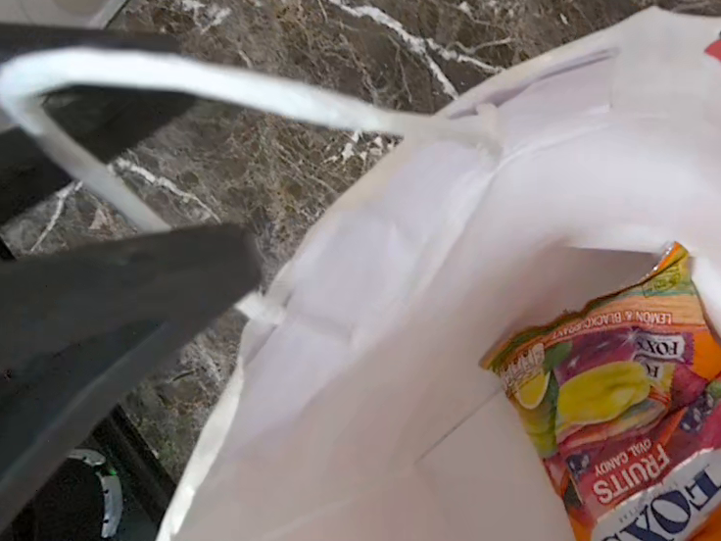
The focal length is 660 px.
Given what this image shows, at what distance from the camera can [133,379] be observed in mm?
120

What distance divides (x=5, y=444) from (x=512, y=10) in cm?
38.1

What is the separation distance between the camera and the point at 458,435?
393 millimetres

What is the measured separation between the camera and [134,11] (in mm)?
552

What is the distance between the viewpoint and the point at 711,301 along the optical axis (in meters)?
0.309

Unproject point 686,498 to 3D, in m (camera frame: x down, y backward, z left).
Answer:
(0.103, -0.297, -0.156)

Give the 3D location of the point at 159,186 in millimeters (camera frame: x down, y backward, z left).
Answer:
(-59, -519, 138)

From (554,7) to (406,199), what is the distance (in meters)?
0.285

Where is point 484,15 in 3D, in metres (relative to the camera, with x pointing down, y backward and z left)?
(-0.161, -0.424, -0.084)

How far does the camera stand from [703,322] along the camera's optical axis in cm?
31.5

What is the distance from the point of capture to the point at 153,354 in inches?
4.68

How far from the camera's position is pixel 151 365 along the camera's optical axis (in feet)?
0.393

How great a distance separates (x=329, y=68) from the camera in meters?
0.470

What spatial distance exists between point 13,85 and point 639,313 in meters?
0.287

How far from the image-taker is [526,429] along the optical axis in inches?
14.58
